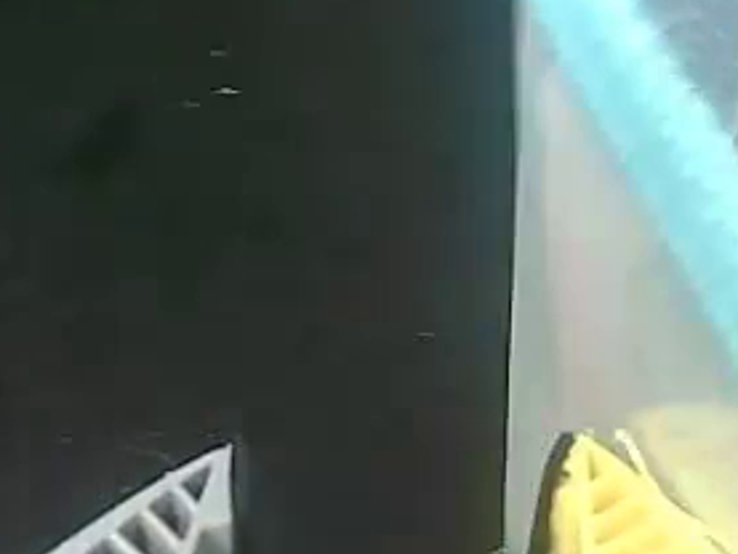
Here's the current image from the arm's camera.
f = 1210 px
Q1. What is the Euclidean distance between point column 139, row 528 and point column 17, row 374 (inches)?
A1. That's roughly 6.8 in.

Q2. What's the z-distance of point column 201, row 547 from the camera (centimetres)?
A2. Depth: 12.2 cm.

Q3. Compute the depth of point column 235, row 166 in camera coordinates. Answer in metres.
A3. Close to 0.316 m.

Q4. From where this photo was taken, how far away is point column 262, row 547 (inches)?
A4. 10.7 in, roughly.

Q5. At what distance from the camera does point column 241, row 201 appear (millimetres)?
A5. It's about 311 mm away.

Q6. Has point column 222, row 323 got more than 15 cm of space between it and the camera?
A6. Yes

